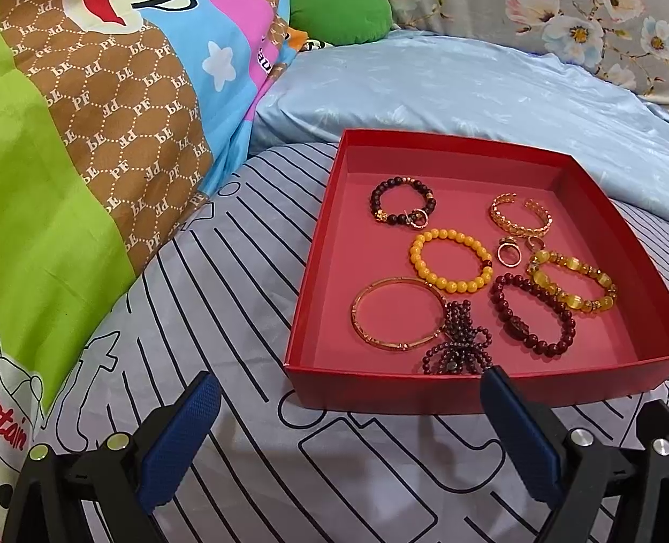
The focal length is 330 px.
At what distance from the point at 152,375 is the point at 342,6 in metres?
0.952

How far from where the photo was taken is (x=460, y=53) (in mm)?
692

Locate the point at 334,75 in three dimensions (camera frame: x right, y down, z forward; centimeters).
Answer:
(-0.3, -31.7, 46.5)

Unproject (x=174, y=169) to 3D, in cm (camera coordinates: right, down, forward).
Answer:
(-14.8, -9.4, 27.0)

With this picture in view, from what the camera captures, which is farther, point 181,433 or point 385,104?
point 385,104

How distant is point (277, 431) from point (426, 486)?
0.265 ft

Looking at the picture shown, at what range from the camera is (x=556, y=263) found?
0.729ft

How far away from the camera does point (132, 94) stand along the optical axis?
223 millimetres

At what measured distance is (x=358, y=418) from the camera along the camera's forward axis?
158 millimetres

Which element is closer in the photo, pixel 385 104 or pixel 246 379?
pixel 246 379

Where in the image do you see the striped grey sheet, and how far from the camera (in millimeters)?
(347, 516), 123 millimeters

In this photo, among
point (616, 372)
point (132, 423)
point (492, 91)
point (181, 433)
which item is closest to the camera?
point (181, 433)

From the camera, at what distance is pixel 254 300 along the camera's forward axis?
216 mm

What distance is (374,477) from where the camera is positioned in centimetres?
13.6

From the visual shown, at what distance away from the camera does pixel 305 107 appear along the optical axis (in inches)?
14.78

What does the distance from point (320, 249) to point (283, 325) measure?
0.173ft

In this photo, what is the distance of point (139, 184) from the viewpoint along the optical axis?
22.9 cm
